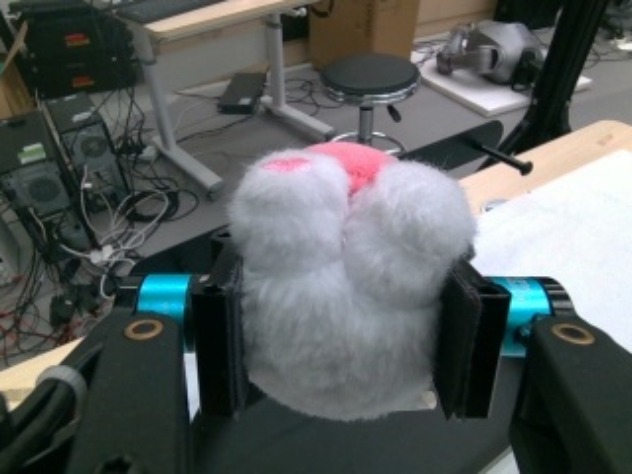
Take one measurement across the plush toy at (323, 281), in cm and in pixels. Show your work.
Real span ≈ 3.9 cm
Edges: (241, 281), (445, 281)
Span in the image = 445 − 241 = 204 px
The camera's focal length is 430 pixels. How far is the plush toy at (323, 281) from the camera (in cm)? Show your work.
Distance = focal length × real span / span in the image = 430 × 3.9 / 204 = 8.2 cm
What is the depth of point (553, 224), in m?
0.489
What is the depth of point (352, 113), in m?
2.154
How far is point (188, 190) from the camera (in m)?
1.688
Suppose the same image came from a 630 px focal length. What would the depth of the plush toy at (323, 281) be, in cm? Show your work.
Distance = focal length × real span / span in the image = 630 × 3.9 / 204 = 12.0 cm
